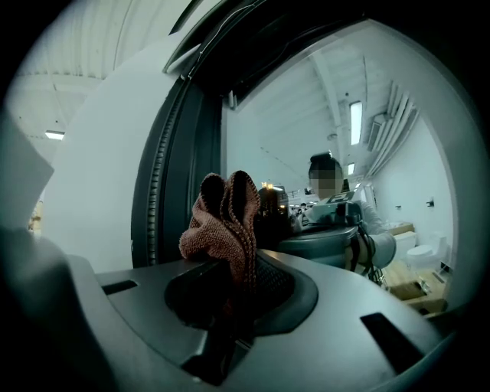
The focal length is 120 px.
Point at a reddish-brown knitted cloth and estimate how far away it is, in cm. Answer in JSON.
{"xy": [225, 208], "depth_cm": 9.6}
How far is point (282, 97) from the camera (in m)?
1.347
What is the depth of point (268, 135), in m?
2.172
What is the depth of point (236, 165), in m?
0.416
